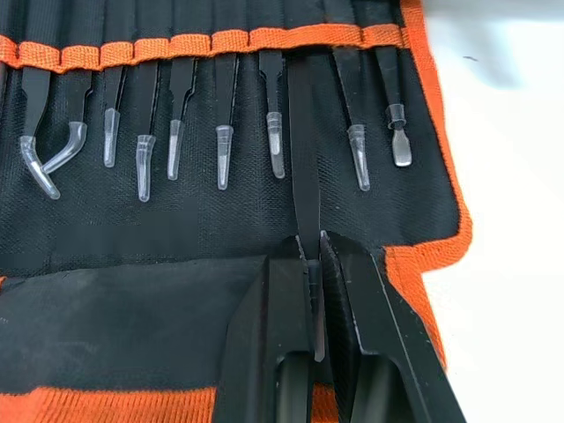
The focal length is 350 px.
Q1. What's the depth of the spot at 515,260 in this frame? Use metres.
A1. 0.126 m.

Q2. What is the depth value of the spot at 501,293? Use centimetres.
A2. 12.4 cm.

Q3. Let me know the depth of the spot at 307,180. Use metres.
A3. 0.120 m.

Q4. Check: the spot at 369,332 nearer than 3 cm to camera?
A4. No.

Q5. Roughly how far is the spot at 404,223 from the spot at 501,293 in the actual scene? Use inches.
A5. 1.7 in.

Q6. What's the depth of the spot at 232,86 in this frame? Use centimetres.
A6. 13.0 cm.

